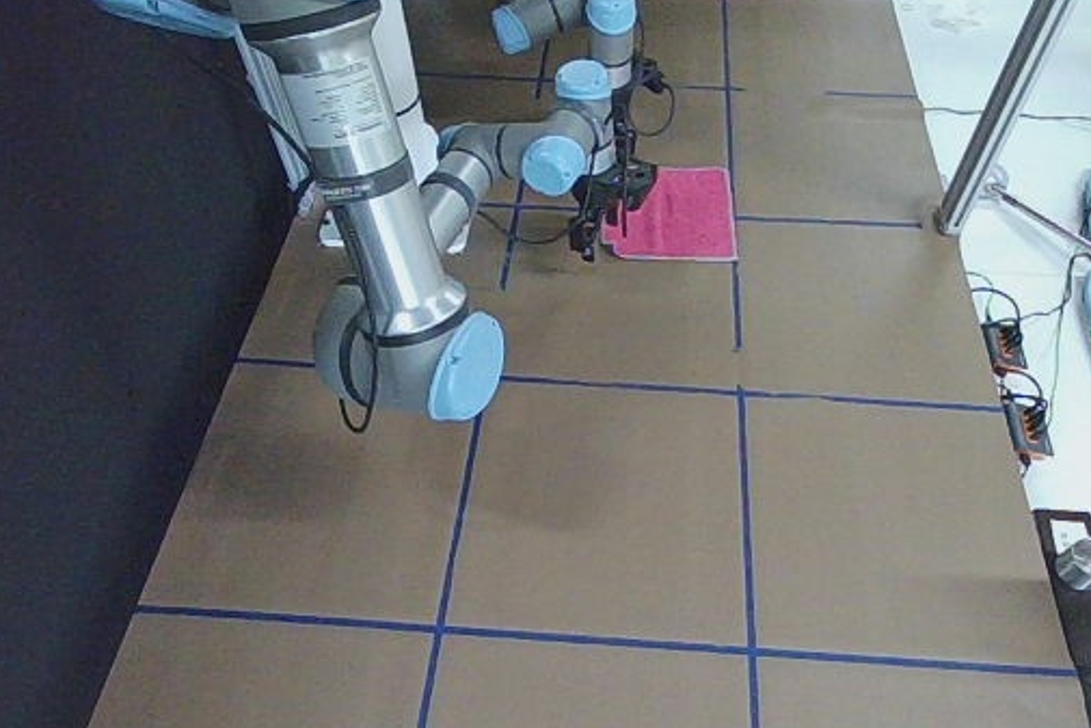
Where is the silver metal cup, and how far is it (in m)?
(1085, 562), 1.084 m
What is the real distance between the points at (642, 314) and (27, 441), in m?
0.863
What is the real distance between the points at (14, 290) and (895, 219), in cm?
134.3
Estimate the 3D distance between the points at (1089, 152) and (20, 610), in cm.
208.9
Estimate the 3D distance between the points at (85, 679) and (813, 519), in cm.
103.0
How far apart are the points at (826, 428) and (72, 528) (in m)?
1.048
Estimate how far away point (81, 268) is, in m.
0.993
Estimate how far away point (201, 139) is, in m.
1.274
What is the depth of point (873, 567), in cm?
106.8
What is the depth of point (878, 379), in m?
1.252
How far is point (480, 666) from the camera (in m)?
0.993
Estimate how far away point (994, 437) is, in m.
1.185
